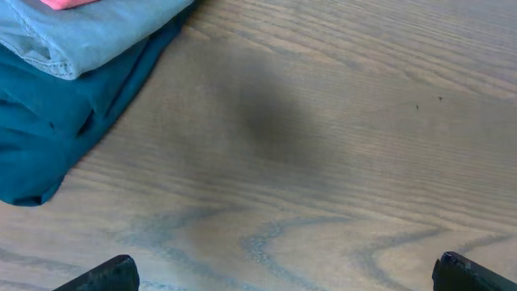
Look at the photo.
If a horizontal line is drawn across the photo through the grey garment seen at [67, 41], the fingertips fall below it.
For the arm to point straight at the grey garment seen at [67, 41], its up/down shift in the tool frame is 0.05m up.
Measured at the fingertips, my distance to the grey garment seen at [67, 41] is 0.21m.
